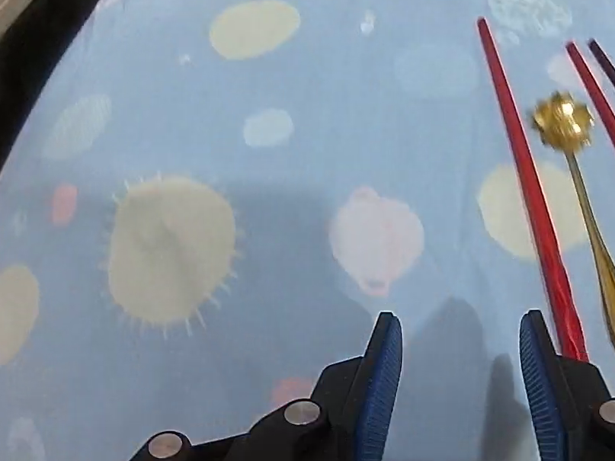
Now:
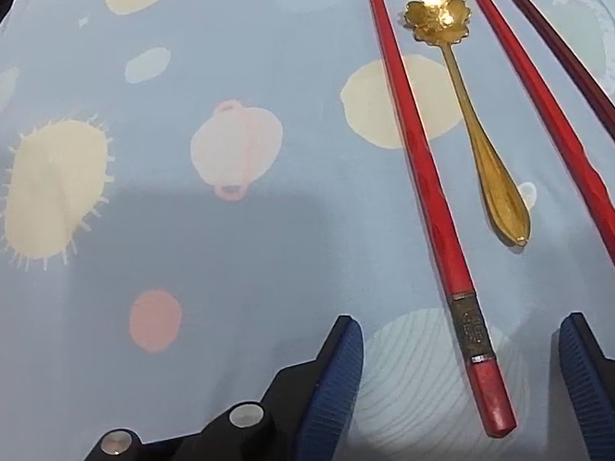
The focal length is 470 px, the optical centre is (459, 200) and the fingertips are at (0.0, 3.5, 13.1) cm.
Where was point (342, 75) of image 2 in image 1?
[476, 176]
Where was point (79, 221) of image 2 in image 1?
[206, 294]
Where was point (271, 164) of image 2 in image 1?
[414, 263]
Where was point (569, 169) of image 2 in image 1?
out of view
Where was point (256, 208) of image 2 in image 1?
[402, 307]
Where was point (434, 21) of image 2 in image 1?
[562, 128]
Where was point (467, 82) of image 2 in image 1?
[590, 195]
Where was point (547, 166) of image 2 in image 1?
out of view
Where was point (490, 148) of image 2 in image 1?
[611, 265]
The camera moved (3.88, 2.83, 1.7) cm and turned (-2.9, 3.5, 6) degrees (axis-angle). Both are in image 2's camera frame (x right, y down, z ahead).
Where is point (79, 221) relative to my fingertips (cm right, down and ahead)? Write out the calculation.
Same point in image 1: (206, 294)
Lens distortion: too large to triangulate
Depth ≈ 12.7 cm
Right of the camera ≈ -13.6 cm
Down from the camera ≈ 0.7 cm
Offset = (right, down, depth) − fingertips = (-13.6, 0.7, 12.7) − (0.0, 3.5, 13.1) = (-13.6, -2.8, -0.4) cm
Between the fingers? no
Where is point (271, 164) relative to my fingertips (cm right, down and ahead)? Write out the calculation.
Same point in image 1: (414, 263)
Lens distortion: too large to triangulate
Depth ≈ 14.8 cm
Right of the camera ≈ -6.3 cm
Down from the camera ≈ -1.2 cm
Offset = (right, down, depth) − fingertips = (-6.3, -1.2, 14.8) − (0.0, 3.5, 13.1) = (-6.3, -4.7, 1.7) cm
Between the fingers? no
